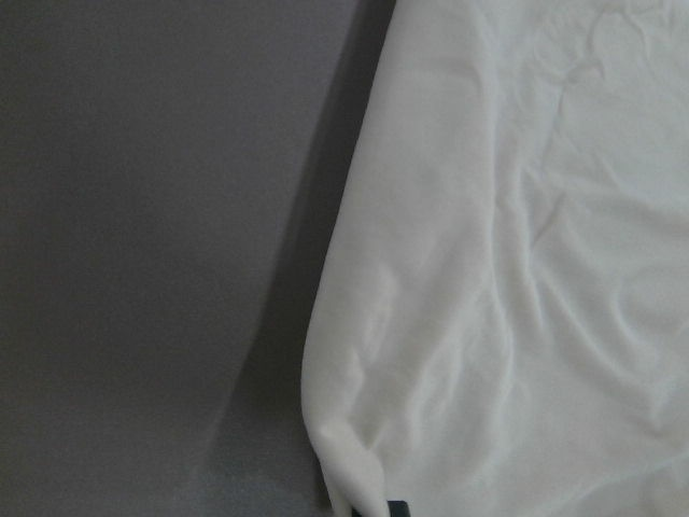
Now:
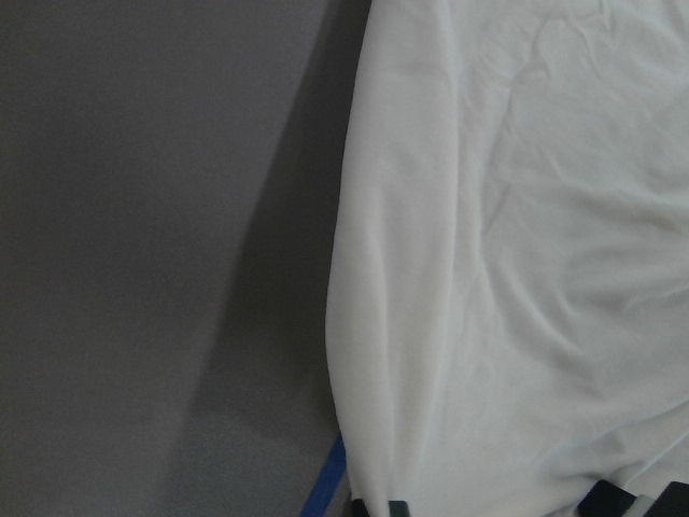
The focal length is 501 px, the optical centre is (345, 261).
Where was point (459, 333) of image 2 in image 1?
[506, 359]
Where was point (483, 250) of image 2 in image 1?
[534, 266]
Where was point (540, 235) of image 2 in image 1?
[595, 250]
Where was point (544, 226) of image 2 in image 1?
[598, 240]
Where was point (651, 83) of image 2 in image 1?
out of view
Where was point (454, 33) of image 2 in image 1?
[505, 24]
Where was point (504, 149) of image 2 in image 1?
[556, 153]
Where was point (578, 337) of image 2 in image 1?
[634, 364]
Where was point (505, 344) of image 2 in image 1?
[556, 371]
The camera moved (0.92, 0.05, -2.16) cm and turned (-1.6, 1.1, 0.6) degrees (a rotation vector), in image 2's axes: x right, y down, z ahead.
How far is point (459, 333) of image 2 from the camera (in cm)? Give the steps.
Match in image 1: (506, 359)
Lens distortion: small
Without the rotation = (506, 359) rotated by (1.6, -1.1, -0.6) degrees = (496, 342)
Parallax in x = 496 - 459 = 37 px
Pixels from centre = 496 - 345 = 151 px
Depth = (focal length · move right - pixels from centre · move ahead) / parallax = (501 · 0.92 - 151 · (-2.16)) / 37 = (460.92 - (-326.16)) / 37 = 787.08 / 37 = 21.3 cm
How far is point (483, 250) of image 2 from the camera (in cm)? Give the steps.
Match in image 1: (534, 266)
Lens distortion: small
Without the rotation = (534, 266) rotated by (1.6, -1.1, -0.6) degrees = (523, 250)
Parallax in x = 523 - 483 = 40 px
Pixels from centre = 523 - 345 = 178 px
Depth = (focal length · move right - pixels from centre · move ahead) / parallax = (501 · 0.92 - 178 · (-2.16)) / 40 = (460.92 - (-384.48)) / 40 = 845.4 / 40 = 21.1 cm
